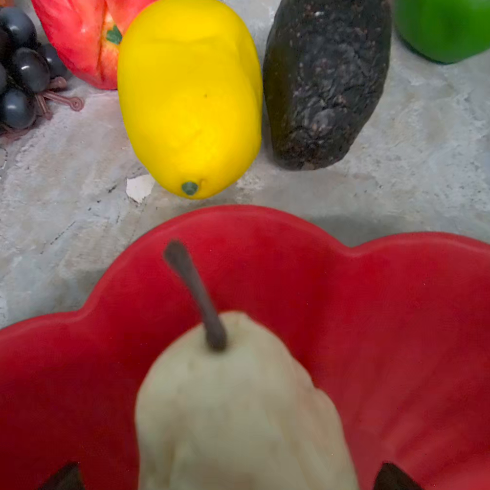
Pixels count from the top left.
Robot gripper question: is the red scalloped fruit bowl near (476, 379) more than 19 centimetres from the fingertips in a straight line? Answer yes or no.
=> no
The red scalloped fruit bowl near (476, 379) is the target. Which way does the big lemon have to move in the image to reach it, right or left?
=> right
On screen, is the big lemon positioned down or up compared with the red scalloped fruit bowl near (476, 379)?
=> up
